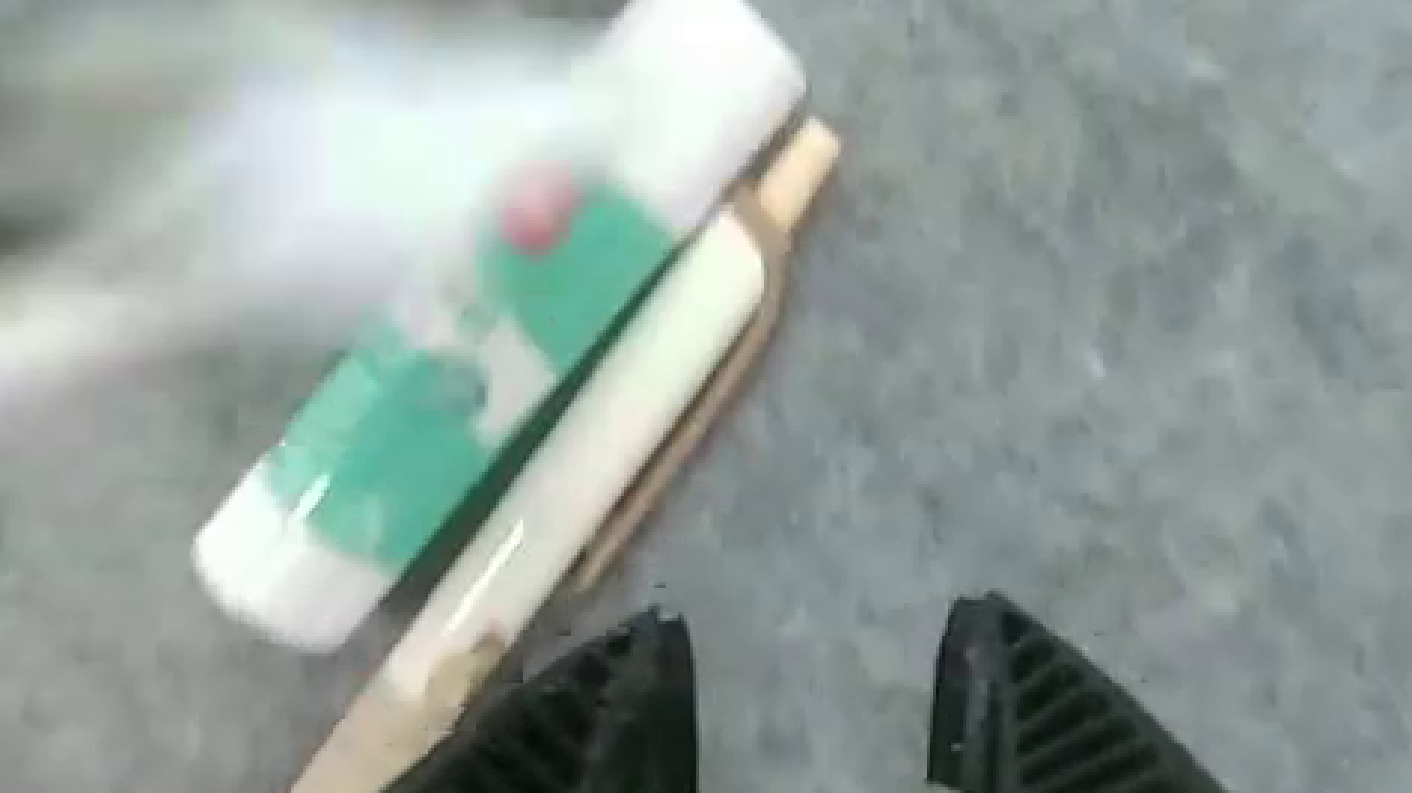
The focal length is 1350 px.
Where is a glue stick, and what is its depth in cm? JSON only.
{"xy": [435, 390], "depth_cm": 14.5}
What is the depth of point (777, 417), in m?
0.16
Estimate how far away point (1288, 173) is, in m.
0.15
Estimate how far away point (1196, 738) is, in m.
0.16
